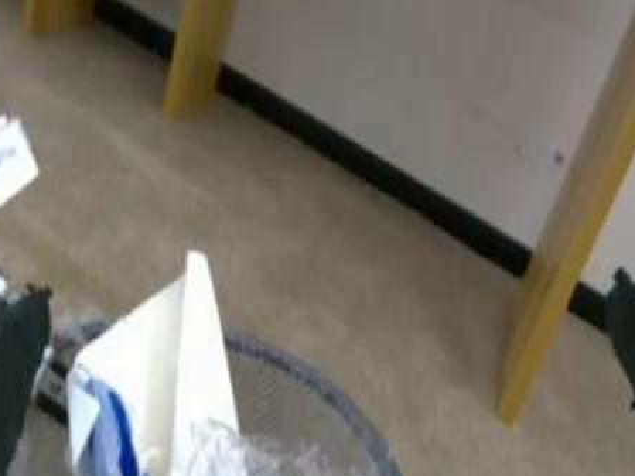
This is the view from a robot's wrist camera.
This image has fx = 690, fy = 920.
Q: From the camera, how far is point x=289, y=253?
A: 114.3 centimetres.
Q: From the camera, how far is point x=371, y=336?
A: 104.6 centimetres.
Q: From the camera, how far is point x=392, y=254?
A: 129.8 centimetres.
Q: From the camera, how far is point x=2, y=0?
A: 150.5 centimetres.
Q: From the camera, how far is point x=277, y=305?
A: 101.1 centimetres.
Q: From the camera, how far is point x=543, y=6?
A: 136.7 centimetres.
